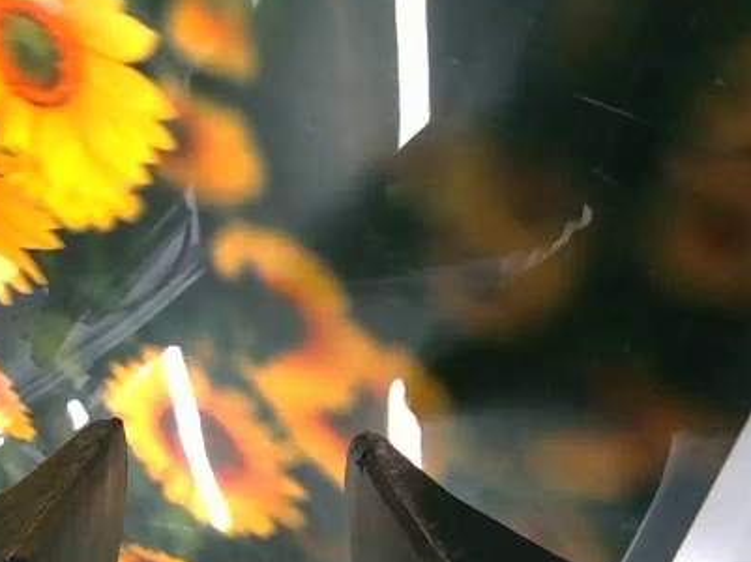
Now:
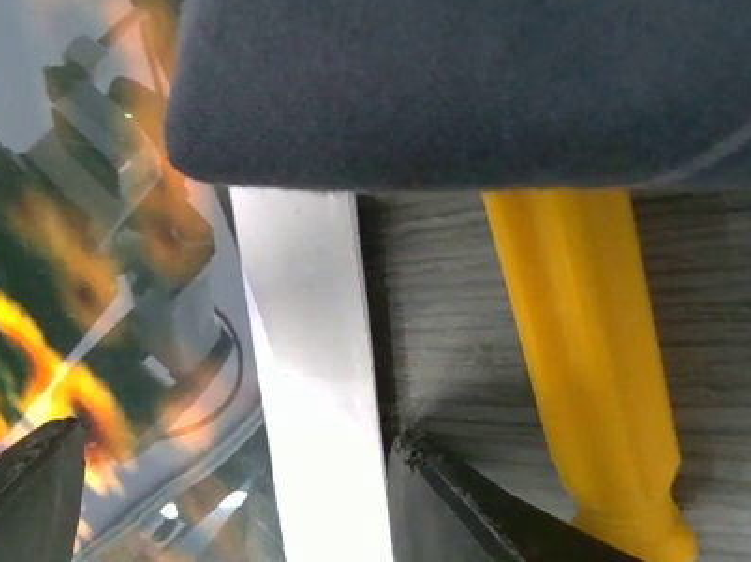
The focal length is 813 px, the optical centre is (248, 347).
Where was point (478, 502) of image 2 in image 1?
on the gripper
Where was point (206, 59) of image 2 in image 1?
moved
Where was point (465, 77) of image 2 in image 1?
moved
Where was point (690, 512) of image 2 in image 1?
out of view
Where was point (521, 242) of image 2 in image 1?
out of view
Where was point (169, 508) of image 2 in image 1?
hidden
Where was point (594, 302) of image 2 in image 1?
out of view
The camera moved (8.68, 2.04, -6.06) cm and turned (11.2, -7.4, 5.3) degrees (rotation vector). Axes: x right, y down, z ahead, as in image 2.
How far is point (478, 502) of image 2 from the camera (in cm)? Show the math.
In image 1: it moves with the camera, so can't triangulate
Depth by eye ≈ 10.3 cm
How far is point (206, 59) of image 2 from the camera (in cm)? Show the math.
In image 1: it moved, so can't triangulate
Depth by eye ≈ 6.4 cm
